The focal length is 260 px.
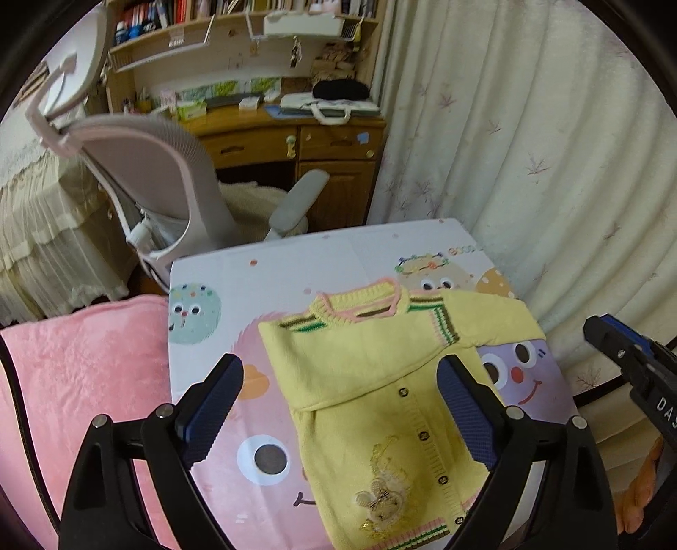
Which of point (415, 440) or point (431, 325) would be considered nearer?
point (415, 440)

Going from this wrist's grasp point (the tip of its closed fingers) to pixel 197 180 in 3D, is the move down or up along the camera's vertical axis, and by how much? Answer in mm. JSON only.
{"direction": "up", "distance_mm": 187}

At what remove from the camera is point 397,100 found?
2.632 feet

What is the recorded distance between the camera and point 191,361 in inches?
12.90

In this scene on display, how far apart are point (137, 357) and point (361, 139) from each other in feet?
3.371

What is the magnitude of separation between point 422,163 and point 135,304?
0.994 metres

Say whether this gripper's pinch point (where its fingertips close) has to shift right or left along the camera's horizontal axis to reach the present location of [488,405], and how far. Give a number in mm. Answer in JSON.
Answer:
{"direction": "right", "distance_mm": 52}

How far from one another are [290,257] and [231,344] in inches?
7.59

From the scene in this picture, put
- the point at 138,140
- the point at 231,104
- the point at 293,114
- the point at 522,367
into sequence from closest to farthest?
the point at 138,140 < the point at 522,367 < the point at 293,114 < the point at 231,104

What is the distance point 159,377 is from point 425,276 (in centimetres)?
57.0

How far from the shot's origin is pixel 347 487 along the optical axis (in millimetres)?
248

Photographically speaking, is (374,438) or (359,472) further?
(374,438)

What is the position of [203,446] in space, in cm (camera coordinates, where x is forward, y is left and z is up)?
(6.8, 4.5, -5.4)

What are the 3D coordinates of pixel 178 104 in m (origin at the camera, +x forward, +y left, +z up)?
(0.739, 0.669, 0.771)

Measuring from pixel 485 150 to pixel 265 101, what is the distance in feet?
3.122

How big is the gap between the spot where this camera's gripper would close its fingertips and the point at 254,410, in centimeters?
24.0

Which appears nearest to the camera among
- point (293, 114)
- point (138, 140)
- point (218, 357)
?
point (138, 140)

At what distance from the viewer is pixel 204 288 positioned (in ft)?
1.334

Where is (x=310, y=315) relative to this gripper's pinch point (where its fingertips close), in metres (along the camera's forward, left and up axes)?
(0.258, 0.039, -0.008)

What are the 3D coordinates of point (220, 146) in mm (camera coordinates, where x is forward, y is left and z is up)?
(782, 424, 512)

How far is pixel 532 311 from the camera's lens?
47.2cm

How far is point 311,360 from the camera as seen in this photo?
338mm

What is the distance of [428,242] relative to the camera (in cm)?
54.5

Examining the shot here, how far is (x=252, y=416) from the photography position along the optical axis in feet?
0.977

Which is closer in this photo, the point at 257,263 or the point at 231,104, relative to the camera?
the point at 257,263

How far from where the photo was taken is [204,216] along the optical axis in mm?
405

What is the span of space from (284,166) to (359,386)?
89.5 cm
